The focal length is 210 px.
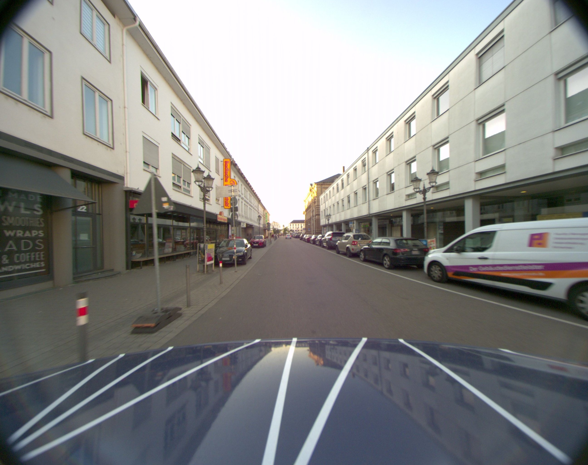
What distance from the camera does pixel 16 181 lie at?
520 cm

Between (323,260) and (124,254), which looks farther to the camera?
(323,260)

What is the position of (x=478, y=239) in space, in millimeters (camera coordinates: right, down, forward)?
(4729, 120, 5338)

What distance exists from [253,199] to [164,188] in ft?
118

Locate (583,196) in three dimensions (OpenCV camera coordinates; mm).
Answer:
(15689, -2078, 11254)

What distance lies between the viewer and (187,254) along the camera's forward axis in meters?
15.3

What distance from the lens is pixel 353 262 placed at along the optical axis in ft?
39.2

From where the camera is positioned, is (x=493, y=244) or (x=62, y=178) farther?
(x=62, y=178)

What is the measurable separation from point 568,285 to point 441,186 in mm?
11978

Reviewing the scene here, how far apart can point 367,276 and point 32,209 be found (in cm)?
1098

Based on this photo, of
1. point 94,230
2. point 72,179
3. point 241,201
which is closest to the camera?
point 72,179

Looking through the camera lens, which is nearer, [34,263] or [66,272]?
[34,263]

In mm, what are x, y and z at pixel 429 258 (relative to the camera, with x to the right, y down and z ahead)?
(4490, 791, 6900)

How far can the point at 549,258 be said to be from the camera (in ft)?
12.9

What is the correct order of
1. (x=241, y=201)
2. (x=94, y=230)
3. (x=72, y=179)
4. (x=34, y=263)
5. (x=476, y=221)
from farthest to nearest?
(x=241, y=201) → (x=476, y=221) → (x=94, y=230) → (x=72, y=179) → (x=34, y=263)

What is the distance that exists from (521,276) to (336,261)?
27.3 feet

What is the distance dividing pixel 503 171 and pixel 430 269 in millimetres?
7694

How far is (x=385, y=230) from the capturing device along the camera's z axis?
28.7 metres

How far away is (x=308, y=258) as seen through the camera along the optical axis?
45.7 feet

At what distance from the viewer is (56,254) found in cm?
653

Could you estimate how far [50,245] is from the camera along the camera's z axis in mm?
6494

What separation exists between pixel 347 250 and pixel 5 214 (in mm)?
13870

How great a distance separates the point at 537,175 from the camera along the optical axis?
27.3 ft
